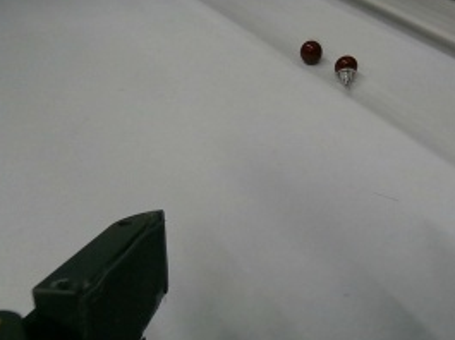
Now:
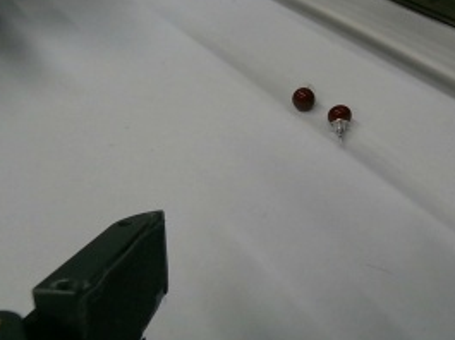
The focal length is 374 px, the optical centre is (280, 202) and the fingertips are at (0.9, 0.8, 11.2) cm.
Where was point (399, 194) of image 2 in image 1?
[404, 136]
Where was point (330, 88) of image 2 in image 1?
[335, 44]
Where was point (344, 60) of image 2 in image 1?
[348, 22]
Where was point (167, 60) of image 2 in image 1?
[174, 18]
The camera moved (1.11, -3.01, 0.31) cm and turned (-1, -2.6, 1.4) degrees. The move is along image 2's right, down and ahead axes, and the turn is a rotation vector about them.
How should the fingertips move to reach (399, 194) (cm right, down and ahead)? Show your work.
Same point in image 1: (404, 136)
Lens distortion: small
Corrected for the turn = (404, 136) rotated by (1, 2.6, -1.4) degrees = (422, 125)
Disparity in y = 125 - 194 = -69 px
Pixels from centre = 125 - 202 = -77 px
Depth = (focal length · move down - pixels from centre · move ahead) / disparity = (374 · (-3.01) - (-77) · 0.31) / (-69) = (-1125.74 - (-23.87)) / (-69) = -1101.87 / (-69) = 16.0 cm
Right of the camera = (x - centre x) · depth / focal length = (399 - 280) · 16.0 / 374 = 5.1 cm
Down from the camera = (y - centre y) · depth / focal length = (194 - 202) · 16.0 / 374 = -0.3 cm
From the fingertips = (right, down, depth) - fingertips = (5.1, -0.3, 16.0) - (0.9, 0.8, 11.2) = (4.2, -1.1, 4.8) cm
If I closed now, would that point be between the fingertips? no
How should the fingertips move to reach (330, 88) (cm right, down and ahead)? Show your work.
Same point in image 1: (335, 44)
Lens distortion: small
Corrected for the turn = (335, 44) rotated by (1, 2.6, -1.4) degrees = (349, 33)
Disparity in y = 33 - 88 = -55 px
Pixels from centre = 33 - 202 = -169 px
Depth = (focal length · move down - pixels from centre · move ahead) / disparity = (374 · (-3.01) - (-169) · 0.31) / (-55) = (-1125.74 - (-52.39)) / (-55) = -1073.35 / (-55) = 19.5 cm
Right of the camera = (x - centre x) · depth / focal length = (330 - 280) · 19.5 / 374 = 2.6 cm
Down from the camera = (y - centre y) · depth / focal length = (88 - 202) · 19.5 / 374 = -5.9 cm
From the fingertips = (right, down, depth) - fingertips = (2.6, -5.9, 19.5) - (0.9, 0.8, 11.2) = (1.7, -6.7, 8.3) cm
If I closed now, would that point be between the fingertips? no
